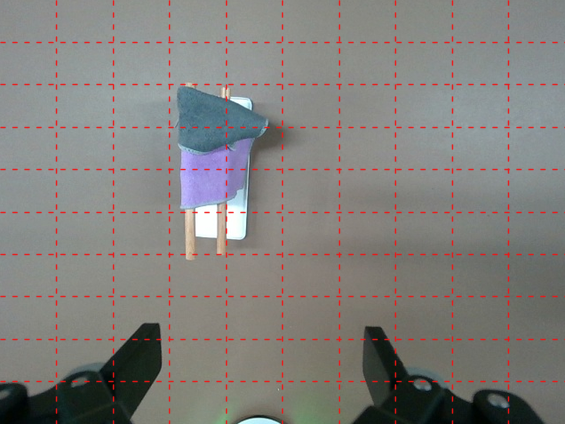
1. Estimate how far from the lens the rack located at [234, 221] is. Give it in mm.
602 millimeters
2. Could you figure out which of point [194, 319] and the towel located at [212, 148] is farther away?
point [194, 319]
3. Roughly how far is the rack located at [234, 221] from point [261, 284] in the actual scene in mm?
129 millimeters
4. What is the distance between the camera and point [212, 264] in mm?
629 millimeters
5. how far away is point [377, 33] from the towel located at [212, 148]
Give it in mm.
332 millimeters
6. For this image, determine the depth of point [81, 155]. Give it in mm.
598 millimeters
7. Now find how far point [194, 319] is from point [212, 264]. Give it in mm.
116 millimeters
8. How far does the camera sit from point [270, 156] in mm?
592 millimeters
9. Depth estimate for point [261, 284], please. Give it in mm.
634 millimeters
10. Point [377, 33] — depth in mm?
554 millimeters
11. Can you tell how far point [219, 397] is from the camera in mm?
677 millimeters
